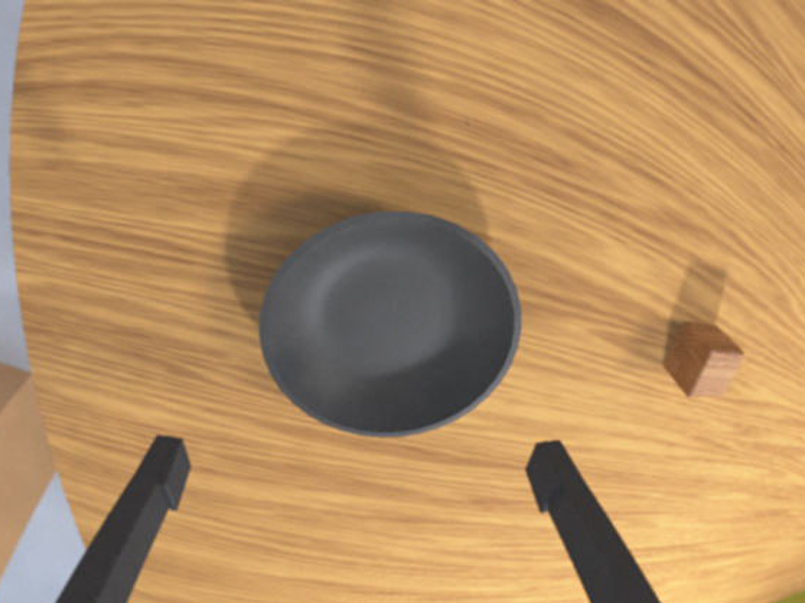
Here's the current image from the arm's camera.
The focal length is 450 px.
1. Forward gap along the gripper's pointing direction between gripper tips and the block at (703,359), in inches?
The block at (703,359): 1.7 in.
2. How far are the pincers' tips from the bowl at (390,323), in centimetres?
My estimate: 6.9 cm.
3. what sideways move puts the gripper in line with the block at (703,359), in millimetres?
166 mm to the right, more or less.
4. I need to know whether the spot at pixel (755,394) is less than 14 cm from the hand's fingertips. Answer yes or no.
No.
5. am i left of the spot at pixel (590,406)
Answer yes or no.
Yes.
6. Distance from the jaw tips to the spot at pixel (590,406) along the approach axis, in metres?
Looks like 0.070 m.
